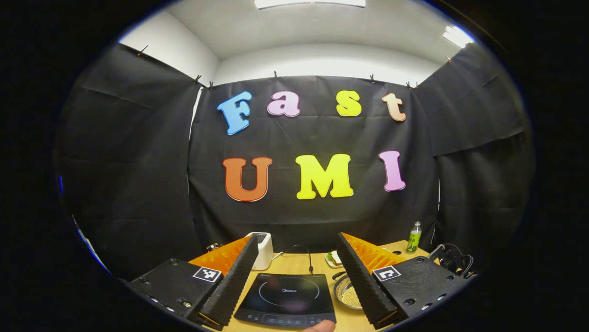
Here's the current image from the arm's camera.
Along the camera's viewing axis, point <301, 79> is 104.0 cm out.
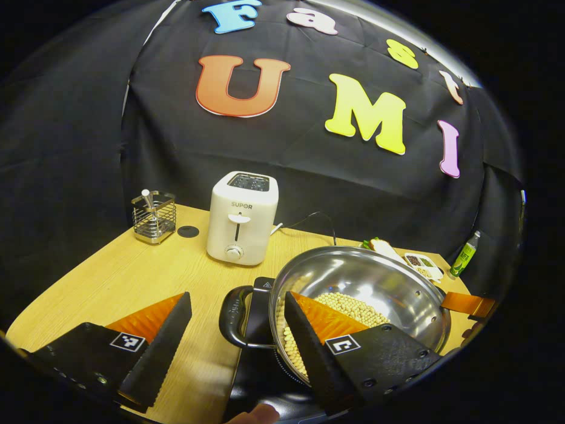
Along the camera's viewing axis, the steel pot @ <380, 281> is 27.7 cm out.
